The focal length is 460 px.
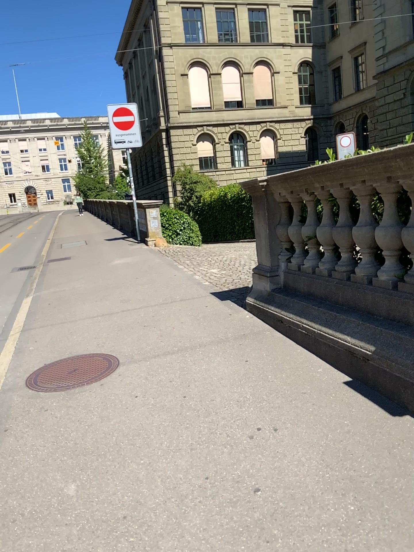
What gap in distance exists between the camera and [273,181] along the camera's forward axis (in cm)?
420

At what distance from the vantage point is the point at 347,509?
74.6 inches

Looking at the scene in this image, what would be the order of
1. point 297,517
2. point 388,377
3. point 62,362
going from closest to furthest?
point 297,517 → point 388,377 → point 62,362

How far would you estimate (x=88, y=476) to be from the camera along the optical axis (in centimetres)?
231

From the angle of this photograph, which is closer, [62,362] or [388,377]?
[388,377]

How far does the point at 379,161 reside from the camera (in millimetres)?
2746

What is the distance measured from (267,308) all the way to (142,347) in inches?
47.4

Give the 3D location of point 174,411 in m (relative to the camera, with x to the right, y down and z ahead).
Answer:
(-0.21, 0.87, 2.89)

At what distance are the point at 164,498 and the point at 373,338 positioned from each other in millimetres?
1602

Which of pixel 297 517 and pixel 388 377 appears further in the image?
pixel 388 377

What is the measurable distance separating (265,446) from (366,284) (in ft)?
4.63

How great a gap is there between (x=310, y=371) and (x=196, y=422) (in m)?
0.96

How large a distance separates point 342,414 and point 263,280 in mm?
2205

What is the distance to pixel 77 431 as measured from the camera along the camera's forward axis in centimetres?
279

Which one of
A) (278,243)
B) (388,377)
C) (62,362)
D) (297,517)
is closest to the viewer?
(297,517)

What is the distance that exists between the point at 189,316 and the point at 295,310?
129cm

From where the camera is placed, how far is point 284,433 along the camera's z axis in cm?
250

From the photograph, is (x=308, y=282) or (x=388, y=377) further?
(x=308, y=282)

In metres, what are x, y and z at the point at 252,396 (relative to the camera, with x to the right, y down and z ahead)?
(0.29, 0.79, 2.96)

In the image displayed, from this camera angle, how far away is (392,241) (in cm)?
291

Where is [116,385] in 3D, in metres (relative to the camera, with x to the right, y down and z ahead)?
(-0.67, 0.82, 3.38)

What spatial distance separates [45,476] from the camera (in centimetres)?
237

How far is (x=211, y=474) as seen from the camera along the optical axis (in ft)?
7.30
